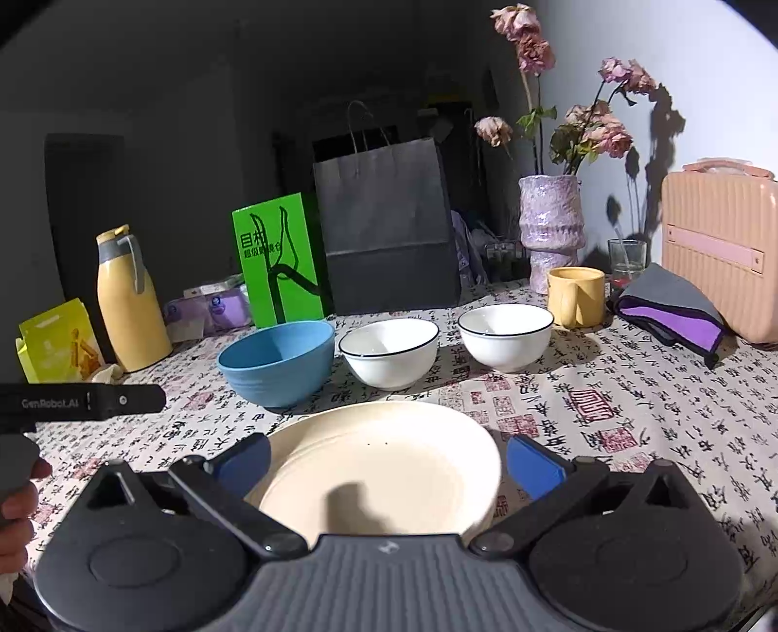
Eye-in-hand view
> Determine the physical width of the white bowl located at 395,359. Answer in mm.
Best guess: 99 mm.
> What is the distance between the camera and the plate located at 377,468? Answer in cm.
Looks like 27.6 cm.
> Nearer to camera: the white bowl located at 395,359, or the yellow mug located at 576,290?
The white bowl.
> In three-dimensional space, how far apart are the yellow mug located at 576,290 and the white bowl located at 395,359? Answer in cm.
Somewhere around 29.0 cm.
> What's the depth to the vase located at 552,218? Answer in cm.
Roughly 61.0 cm.
